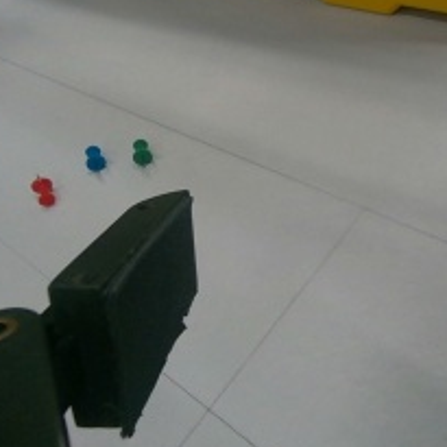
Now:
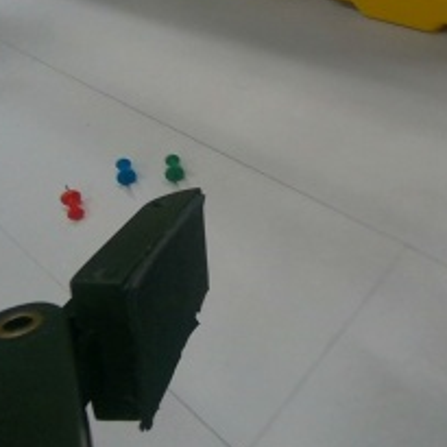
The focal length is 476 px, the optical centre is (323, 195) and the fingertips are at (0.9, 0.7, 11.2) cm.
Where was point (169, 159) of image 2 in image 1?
[137, 143]
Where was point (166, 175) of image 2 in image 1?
[134, 159]
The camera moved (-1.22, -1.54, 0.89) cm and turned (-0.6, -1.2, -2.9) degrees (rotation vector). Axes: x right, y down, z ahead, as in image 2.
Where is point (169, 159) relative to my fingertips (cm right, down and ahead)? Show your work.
In image 1: (137, 143)
Lens distortion: small
Without the rotation = (137, 143) rotated by (0.6, 1.2, 2.9) degrees = (151, 129)
Shift in y = 129 − 159 = -30 px
Pixels from centre = 129 − 195 = -66 px
Depth = (focal length × move down − pixels from centre × move ahead) ÷ shift = (476 × (-1.54) − (-66) × 0.89) ÷ (-30) = (-733.04 − (-58.74)) ÷ (-30) = -674.3 ÷ (-30) = 22.5 cm
Right of the camera = (x − centre x) × depth ÷ focal length = (169 − 323) × 22.5 ÷ 476 = -7.3 cm
Down from the camera = (y − centre y) × depth ÷ focal length = (159 − 195) × 22.5 ÷ 476 = -1.7 cm
Offset = (right, down, depth) − fingertips = (-7.3, -1.7, 22.5) − (0.9, 0.7, 11.2) = (-8.2, -2.4, 11.3) cm
Between the fingers? no
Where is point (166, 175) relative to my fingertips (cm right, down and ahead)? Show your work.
In image 1: (134, 159)
Lens distortion: small
Without the rotation = (134, 159) rotated by (0.6, 1.2, 2.9) degrees = (147, 145)
Shift in y = 145 − 175 = -30 px
Pixels from centre = 145 − 195 = -50 px
Depth = (focal length × move down − pixels from centre × move ahead) ÷ shift = (476 × (-1.54) − (-50) × 0.89) ÷ (-30) = (-733.04 − (-44.5)) ÷ (-30) = -688.54 ÷ (-30) = 23.0 cm
Right of the camera = (x − centre x) × depth ÷ focal length = (166 − 323) × 23.0 ÷ 476 = -7.6 cm
Down from the camera = (y − centre y) × depth ÷ focal length = (175 − 195) × 23.0 ÷ 476 = -1.0 cm
Offset = (right, down, depth) − fingertips = (-7.6, -1.0, 23.0) − (0.9, 0.7, 11.2) = (-8.5, -1.7, 11.8) cm
Between the fingers? no
